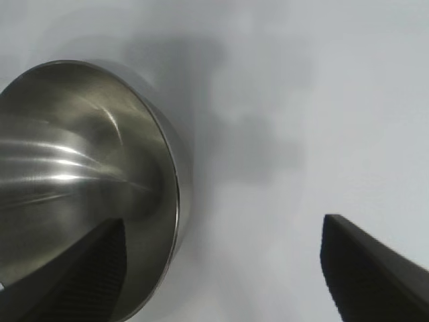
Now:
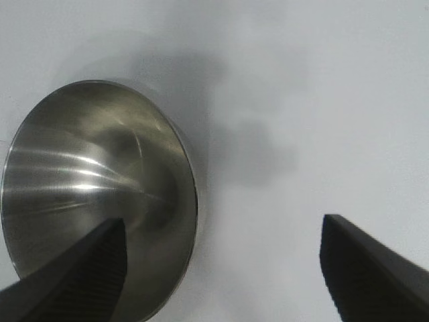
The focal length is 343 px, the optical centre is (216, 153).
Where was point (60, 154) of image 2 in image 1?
[35, 143]
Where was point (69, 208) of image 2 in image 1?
[49, 200]
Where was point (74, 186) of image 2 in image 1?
[53, 177]
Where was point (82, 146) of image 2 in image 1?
[59, 134]
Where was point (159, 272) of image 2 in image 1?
[145, 263]
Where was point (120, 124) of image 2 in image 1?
[99, 110]
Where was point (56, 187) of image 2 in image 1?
[34, 178]
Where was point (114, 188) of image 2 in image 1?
[97, 177]
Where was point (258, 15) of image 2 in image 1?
out of view
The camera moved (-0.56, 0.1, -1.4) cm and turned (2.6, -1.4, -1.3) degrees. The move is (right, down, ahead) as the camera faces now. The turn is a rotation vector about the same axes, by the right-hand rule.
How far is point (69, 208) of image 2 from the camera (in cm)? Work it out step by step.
Match in image 1: (49, 200)
Lens distortion: small
Corrected for the turn = (49, 200) rotated by (-2.6, 1.4, 1.3) degrees = (57, 212)
Shift in x = 57 - 69 = -12 px
Pixels from centre = 57 - 216 = -159 px
Depth = (focal length · move right - pixels from centre · move ahead) / shift = (343 · (-0.56) - (-159) · (-1.4)) / (-12) = (-192.08 - 222.6) / (-12) = -414.68 / (-12) = 34.6 cm
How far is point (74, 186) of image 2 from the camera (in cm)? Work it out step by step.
Match in image 1: (53, 177)
Lens distortion: small
Corrected for the turn = (53, 177) rotated by (-2.6, 1.4, 1.3) degrees = (62, 189)
Shift in x = 62 - 74 = -12 px
Pixels from centre = 62 - 216 = -154 px
Depth = (focal length · move right - pixels from centre · move ahead) / shift = (343 · (-0.56) - (-154) · (-1.4)) / (-12) = (-192.08 - 215.6) / (-12) = -407.68 / (-12) = 34.0 cm
